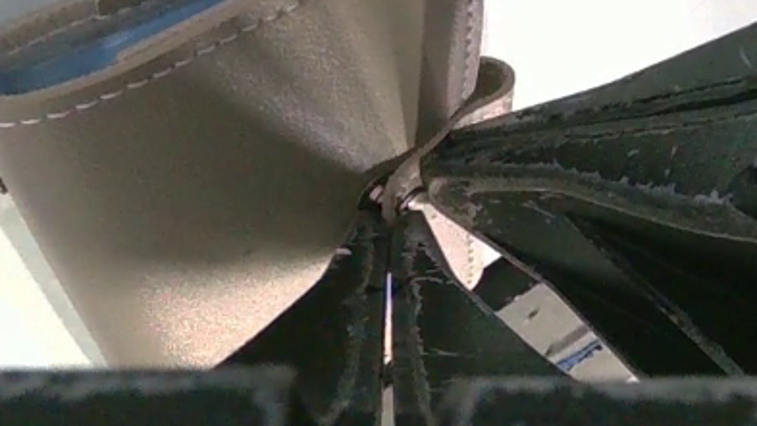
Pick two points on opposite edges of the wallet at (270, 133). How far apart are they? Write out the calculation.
Physical size ≈ 7.6 cm
Edges: (27, 221), (483, 58)
Size in pixels = √((483 - 27)² + (221 - 58)²) = 484 px
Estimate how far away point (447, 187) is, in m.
0.141
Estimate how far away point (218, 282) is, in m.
0.134
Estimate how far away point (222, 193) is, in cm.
12.4
